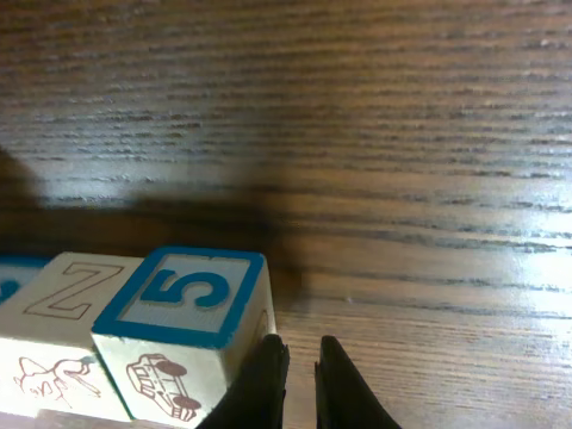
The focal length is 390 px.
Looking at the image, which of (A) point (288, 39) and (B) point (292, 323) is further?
(B) point (292, 323)

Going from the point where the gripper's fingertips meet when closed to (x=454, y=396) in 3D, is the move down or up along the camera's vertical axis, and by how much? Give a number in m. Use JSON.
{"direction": "down", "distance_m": 0.018}

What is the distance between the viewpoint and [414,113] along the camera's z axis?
0.233 feet

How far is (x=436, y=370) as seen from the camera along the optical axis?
0.10 m

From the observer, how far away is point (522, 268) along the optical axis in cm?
8.3

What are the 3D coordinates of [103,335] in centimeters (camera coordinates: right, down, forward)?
(-3.6, 2.4, 7.7)

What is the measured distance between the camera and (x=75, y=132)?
0.293ft

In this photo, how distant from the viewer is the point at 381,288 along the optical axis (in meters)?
0.09

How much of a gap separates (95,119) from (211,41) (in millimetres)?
34

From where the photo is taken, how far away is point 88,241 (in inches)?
4.24

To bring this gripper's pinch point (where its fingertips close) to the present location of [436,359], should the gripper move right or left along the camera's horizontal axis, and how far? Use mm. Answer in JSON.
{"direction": "right", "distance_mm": 38}

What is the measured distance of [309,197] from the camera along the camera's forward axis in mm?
85

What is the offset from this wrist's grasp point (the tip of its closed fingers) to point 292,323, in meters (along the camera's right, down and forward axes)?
(-0.001, -0.004, 0.013)

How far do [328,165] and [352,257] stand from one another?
24mm

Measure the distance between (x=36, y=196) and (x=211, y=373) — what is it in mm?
68

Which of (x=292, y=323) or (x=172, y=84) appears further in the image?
(x=292, y=323)

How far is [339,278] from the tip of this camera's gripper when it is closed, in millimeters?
21

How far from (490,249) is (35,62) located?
10.5 centimetres

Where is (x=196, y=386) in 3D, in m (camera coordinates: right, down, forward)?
(-0.018, 0.035, 0.079)

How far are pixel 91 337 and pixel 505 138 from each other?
0.299 feet

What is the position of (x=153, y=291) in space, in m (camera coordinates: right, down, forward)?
(-0.029, 0.017, 0.085)

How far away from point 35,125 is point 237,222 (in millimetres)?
52

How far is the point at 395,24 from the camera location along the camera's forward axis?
64 millimetres

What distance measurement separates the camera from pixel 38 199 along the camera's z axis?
10.3 cm
